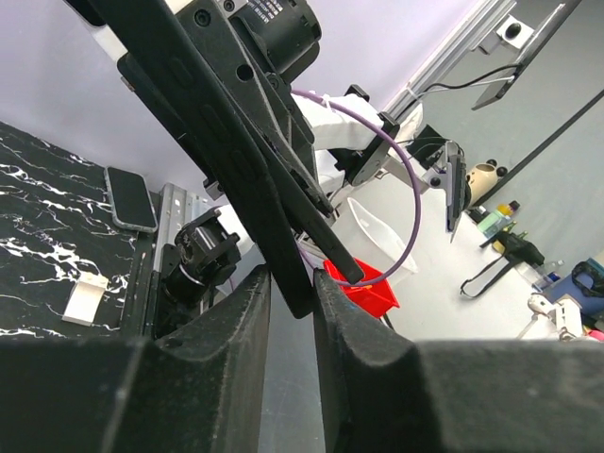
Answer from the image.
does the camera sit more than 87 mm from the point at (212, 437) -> no
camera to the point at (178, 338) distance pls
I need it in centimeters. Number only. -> 7.7
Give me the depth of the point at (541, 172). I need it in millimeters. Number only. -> 2569
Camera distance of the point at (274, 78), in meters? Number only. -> 0.212
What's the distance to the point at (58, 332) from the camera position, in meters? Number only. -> 0.420
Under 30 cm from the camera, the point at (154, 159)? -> no
